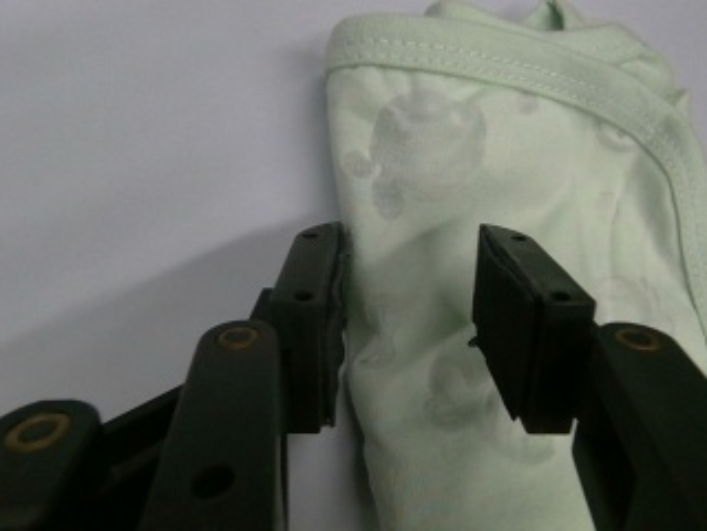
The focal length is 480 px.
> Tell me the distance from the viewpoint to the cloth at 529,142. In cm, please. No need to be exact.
11
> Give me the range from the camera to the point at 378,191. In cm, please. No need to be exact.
9
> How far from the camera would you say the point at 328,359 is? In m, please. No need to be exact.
0.07
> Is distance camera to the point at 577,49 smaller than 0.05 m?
No.
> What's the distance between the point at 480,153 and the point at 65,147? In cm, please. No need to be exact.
8
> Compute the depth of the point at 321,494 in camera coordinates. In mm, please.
100
